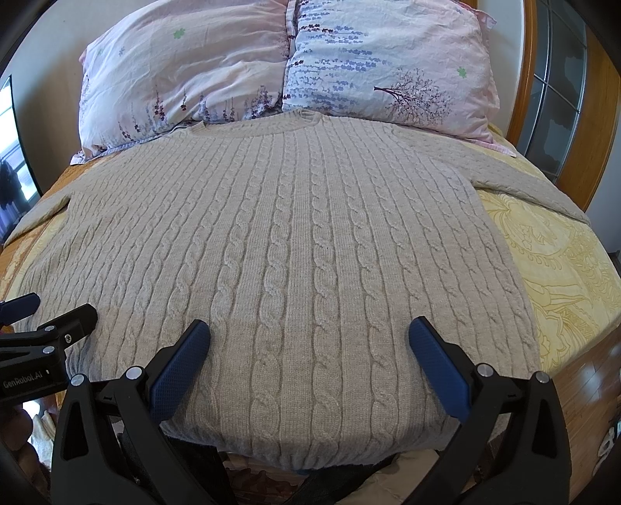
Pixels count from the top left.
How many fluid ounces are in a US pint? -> There are 16 US fluid ounces in a US pint.
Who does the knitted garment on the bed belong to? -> I can't tell from the photo who owns it.
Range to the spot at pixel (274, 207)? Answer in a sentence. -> Measured from the camera, the spot at pixel (274, 207) is 17.7 centimetres away.
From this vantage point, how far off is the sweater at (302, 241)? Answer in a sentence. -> The image puts the sweater at (302, 241) at a depth of 15.0 centimetres.
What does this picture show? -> It shows a beige cable-knit sweater spread out on a bed, with black grippers with blue pads in front of it.
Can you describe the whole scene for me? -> A beige cable-knit sweater lies spread across a bed with a yellow patterned cover, below two pale pillows with floral prints. Black gripper arms with blue pads reach in from the bottom of the view. To the right there is a wooden frame with glass panes and a bit of wooden floor.
